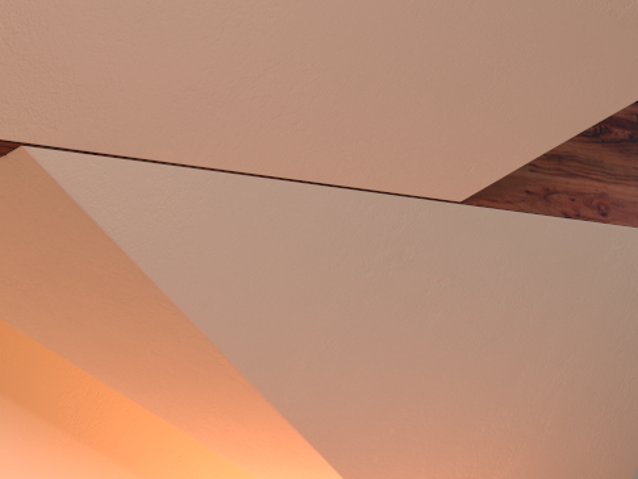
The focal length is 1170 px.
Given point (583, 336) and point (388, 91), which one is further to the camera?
point (583, 336)

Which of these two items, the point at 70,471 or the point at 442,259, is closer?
the point at 442,259

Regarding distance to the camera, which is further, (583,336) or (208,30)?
(583,336)

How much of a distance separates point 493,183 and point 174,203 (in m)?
0.88

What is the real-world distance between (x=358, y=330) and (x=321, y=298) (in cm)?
16

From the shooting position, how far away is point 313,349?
262cm

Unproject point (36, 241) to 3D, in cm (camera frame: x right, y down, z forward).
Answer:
(-56, 0, 229)

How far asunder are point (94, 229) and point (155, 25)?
0.44m

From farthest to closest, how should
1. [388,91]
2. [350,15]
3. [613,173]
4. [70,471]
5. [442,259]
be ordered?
[70,471]
[613,173]
[442,259]
[388,91]
[350,15]

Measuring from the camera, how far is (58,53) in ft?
6.15

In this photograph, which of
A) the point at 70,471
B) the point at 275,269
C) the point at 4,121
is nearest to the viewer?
the point at 4,121

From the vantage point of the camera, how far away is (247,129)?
220cm

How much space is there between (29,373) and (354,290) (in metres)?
1.21

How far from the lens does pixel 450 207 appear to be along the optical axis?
266 cm

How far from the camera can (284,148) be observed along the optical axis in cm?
228

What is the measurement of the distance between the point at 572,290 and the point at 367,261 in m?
0.73

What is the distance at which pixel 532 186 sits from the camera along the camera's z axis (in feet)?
9.41

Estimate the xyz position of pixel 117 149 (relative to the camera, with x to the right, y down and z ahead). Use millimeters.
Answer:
(-364, -163, 2093)

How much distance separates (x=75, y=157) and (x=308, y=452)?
1.08 metres

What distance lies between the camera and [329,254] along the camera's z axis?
252cm

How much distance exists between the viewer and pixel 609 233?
3.04m

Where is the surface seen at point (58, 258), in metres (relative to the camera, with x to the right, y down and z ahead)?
(-0.53, 0.04, 2.33)

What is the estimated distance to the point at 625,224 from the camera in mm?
3075
